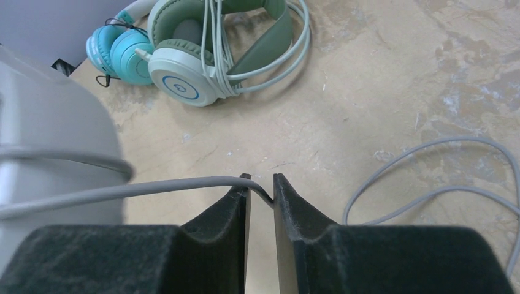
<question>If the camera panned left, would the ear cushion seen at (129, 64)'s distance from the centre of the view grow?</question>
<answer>No</answer>
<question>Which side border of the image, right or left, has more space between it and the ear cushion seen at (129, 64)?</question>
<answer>Right</answer>
